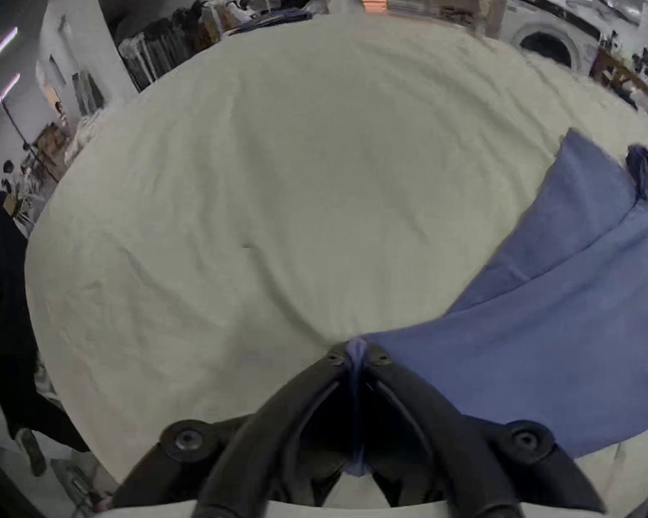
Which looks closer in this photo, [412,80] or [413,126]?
[413,126]

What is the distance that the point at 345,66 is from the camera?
0.245 m

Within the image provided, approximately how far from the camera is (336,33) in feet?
1.136

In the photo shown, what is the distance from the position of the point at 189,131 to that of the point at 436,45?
17.94 inches

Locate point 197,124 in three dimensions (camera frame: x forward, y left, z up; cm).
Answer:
(22.7, 15.6, 15.3)

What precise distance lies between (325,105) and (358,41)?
269 mm

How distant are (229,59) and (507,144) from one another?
0.513 m

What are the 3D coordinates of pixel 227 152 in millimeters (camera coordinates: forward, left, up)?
(192, 91, 95)

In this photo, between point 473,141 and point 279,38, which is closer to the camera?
point 473,141

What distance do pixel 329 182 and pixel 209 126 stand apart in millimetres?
171

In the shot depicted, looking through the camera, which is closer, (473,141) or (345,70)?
(473,141)

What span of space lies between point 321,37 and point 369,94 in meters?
0.308

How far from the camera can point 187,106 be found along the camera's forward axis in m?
0.262

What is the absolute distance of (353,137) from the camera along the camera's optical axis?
17.6 cm

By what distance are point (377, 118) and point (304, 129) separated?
0.067 metres

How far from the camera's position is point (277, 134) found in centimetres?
19.1

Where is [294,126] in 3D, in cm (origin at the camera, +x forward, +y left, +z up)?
(19.2, 3.0, 11.9)

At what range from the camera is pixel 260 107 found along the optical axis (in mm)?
217

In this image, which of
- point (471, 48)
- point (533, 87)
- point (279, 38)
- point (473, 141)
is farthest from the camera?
point (279, 38)

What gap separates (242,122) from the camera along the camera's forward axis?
20.9 cm

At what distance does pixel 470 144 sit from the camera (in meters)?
0.163

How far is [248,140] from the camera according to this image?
0.194 meters

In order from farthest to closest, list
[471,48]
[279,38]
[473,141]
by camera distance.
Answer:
[279,38] → [471,48] → [473,141]
